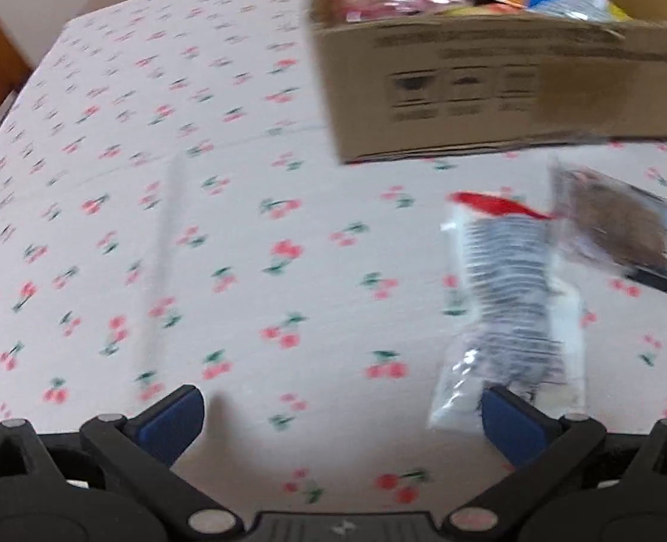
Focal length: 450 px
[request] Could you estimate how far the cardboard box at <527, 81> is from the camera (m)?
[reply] Approximately 0.174 meters.
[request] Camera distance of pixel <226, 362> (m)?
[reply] Approximately 0.171 meters.
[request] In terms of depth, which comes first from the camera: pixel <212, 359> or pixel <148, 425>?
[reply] Pixel <148, 425>.
